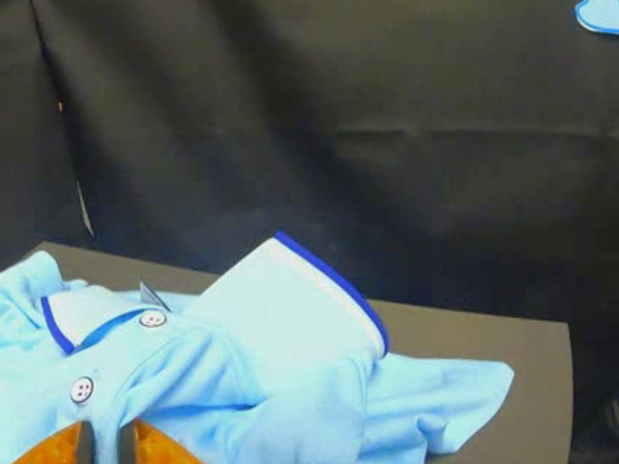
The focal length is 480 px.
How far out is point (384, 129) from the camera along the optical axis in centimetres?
74.0

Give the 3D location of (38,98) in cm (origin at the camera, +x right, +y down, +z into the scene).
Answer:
(-42.1, -25.8, 65.9)

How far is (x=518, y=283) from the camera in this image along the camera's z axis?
31.39 inches

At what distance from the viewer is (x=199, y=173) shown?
2.688ft

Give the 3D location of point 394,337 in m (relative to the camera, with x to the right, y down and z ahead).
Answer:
(0.049, 0.062, 0.251)

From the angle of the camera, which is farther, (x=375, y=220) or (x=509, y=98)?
(x=375, y=220)

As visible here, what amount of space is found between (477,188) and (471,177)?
0.021 m

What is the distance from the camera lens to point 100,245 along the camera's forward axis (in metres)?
0.889

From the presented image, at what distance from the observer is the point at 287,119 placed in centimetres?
76.1

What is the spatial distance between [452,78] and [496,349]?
560mm

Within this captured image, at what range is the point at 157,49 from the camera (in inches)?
27.49

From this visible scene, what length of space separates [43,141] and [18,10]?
0.863 ft

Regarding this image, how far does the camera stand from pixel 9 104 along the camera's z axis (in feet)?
2.013

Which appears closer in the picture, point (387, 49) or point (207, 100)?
point (387, 49)

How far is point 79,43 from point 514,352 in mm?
773

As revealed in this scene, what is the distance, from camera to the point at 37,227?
2.308 ft

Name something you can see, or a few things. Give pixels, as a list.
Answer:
- dark table (523, 397)
- light blue polo shirt (192, 376)
